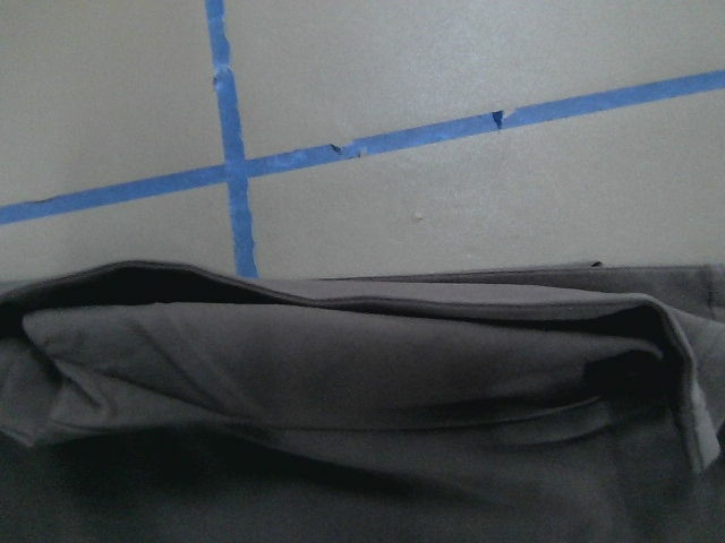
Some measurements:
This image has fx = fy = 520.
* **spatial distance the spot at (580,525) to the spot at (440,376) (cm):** 8
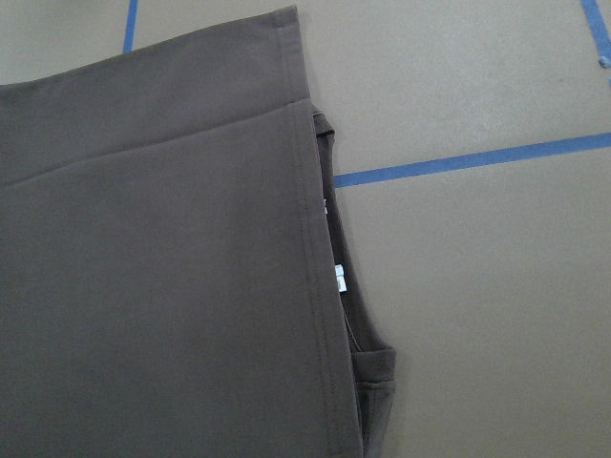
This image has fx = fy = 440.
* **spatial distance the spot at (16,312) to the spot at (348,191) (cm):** 29
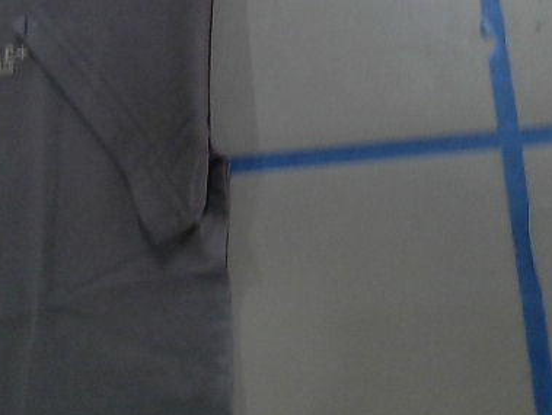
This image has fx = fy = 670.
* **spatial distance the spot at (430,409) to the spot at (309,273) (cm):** 8
